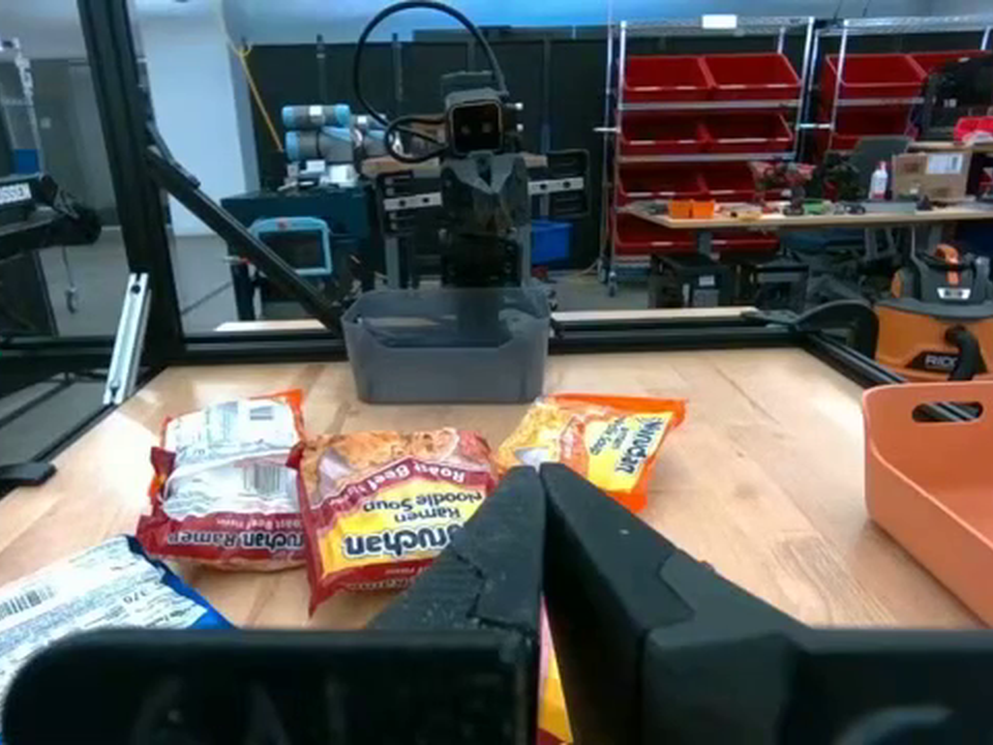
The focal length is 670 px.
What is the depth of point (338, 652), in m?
0.03
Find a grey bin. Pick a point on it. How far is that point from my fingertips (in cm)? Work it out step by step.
Where the fingertips would meet: at (533, 489), depth ≈ 10.9 cm
Grey bin: at (454, 361), depth ≈ 59.8 cm
Forward = object depth − fingertip depth = 59.8 − 10.9 = 48.9 cm
Right of the fingertips ≈ -2.3 cm
Down from the fingertips ≈ -3.2 cm
Distance = √(forward² + right² + down²) = √(48.9² + (-2.3)² + (-3.2)²) = 49.1 cm
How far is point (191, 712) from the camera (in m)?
0.04
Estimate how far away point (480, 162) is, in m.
0.56
